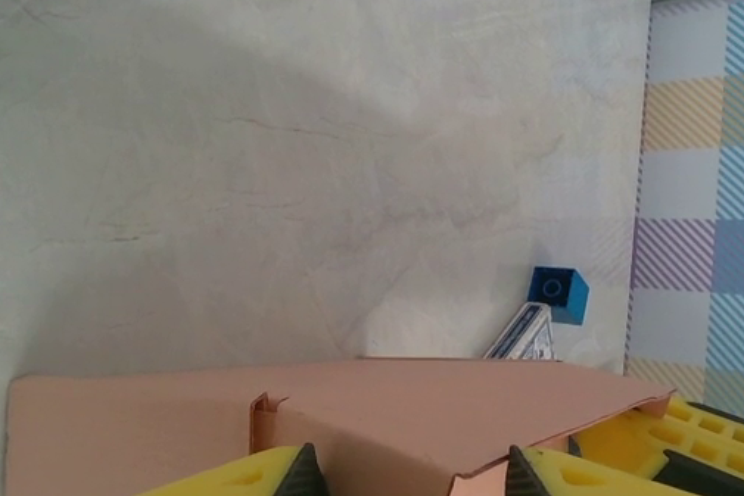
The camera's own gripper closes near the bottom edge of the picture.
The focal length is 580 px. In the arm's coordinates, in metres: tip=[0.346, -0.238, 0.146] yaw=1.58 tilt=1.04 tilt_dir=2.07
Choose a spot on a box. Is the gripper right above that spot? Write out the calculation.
Box: at (164, 427)
Where the gripper would land: (399, 475)
Offset right in the image ≈ -0.003 m
Offset up in the image ≈ -0.002 m
Image right, in the arm's axes = (cos(yaw), sin(yaw)) = (cos(1.58), sin(1.58)) = (-0.009, 1.000)
Image up, in the arm's axes = (-sin(yaw), cos(yaw)) = (-1.000, -0.009)
Move = offset right * image right + offset up * image up = -0.003 * (-0.009, 1.000) + (-0.002) * (-1.000, -0.009) = (0.002, -0.003) m
New position = tip + move = (0.346, -0.238) + (0.002, -0.003) = (0.348, -0.241) m
Distance to move = sqrt(0.002^2 + (-0.003)^2) = 0.004 m
Lined up (within 0.02 m)? 0.004 < 0.02, so yes
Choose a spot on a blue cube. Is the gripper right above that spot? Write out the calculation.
Blue cube: at (557, 292)
Where the gripper would land: (399, 475)
Offset right in the image ≈ 0.340 m
Offset up in the image ≈ -0.001 m
Image right, in the arm's axes = (cos(yaw), sin(yaw)) = (cos(1.58), sin(1.58)) = (-0.009, 1.000)
Image up, in the arm's axes = (-sin(yaw), cos(yaw)) = (-1.000, -0.009)
Move = offset right * image right + offset up * image up = 0.340 * (-0.009, 1.000) + (-0.001) * (-1.000, -0.009) = (-0.002, 0.340) m
New position = tip + move = (0.346, -0.238) + (-0.002, 0.340) = (0.344, 0.102) m
Distance to move = sqrt((-0.002)^2 + 0.340^2) = 0.340 m
Lined up (within 0.02 m)? 0.340 >= 0.02, so no
